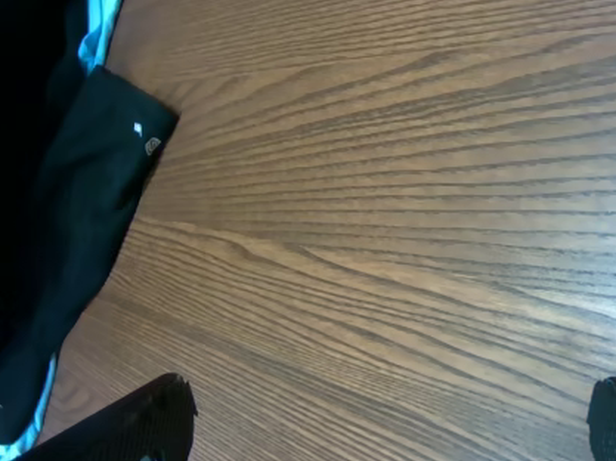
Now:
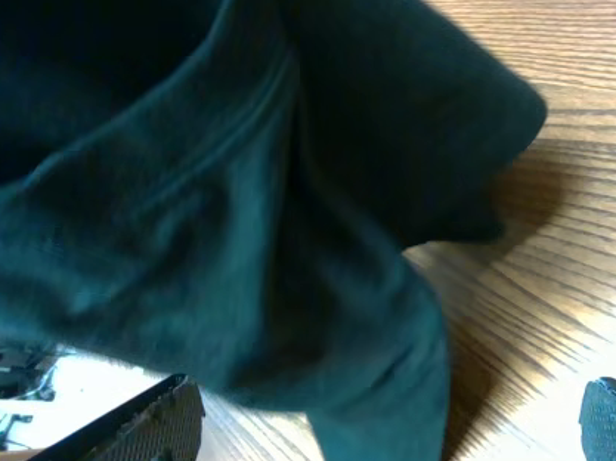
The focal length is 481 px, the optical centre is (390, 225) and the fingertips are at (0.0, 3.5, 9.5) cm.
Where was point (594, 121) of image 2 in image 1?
[363, 91]
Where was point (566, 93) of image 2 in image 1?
[335, 71]
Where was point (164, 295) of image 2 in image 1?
out of view
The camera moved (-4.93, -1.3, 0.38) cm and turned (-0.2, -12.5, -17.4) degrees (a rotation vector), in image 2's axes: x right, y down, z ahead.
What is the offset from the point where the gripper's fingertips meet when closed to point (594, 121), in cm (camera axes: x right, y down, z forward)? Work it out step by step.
In image 1: (363, 91)
Lens distortion: small
With the camera's turn undone = (363, 91) rotated by (0.2, 12.5, 17.4) degrees = (510, 101)
Parallax in x = 510 - 594 = -84 px
Pixels from centre = 510 - 390 = 120 px
Depth = (focal length × move right - pixels from centre × move ahead) / parallax = (481 × (-4.93) - 120 × 0.38) / (-84) = (-2371.33 - 45.6) / (-84) = -2416.93 / (-84) = 28.8 cm
Right of the camera = (x - centre x) × depth / focal length = (594 - 390) × 28.8 / 481 = 12.2 cm
Down from the camera = (y - centre y) × depth / focal length = (121 - 225) × 28.8 / 481 = -6.2 cm
From the fingertips = (right, down, depth) - fingertips = (12.2, -6.2, 28.8) - (0.0, 3.5, 9.5) = (12.2, -9.7, 19.3) cm
Would the fingertips close on that exact spot? no
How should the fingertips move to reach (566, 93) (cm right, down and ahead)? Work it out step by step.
In image 1: (335, 71)
Lens distortion: small
With the camera's turn undone = (335, 71) rotated by (0.2, 12.5, 17.4) degrees = (488, 74)
Parallax in x = 488 - 566 = -78 px
Pixels from centre = 488 - 390 = 98 px
Depth = (focal length × move right - pixels from centre × move ahead) / parallax = (481 × (-4.93) - 98 × 0.38) / (-78) = (-2371.33 - 37.24) / (-78) = -2408.57 / (-78) = 30.9 cm
Right of the camera = (x - centre x) × depth / focal length = (566 - 390) × 30.9 / 481 = 11.3 cm
Down from the camera = (y - centre y) × depth / focal length = (93 - 225) × 30.9 / 481 = -8.5 cm
From the fingertips = (right, down, depth) - fingertips = (11.3, -8.5, 30.9) - (0.0, 3.5, 9.5) = (11.3, -12.0, 21.4) cm
Would the fingertips close on that exact spot? no
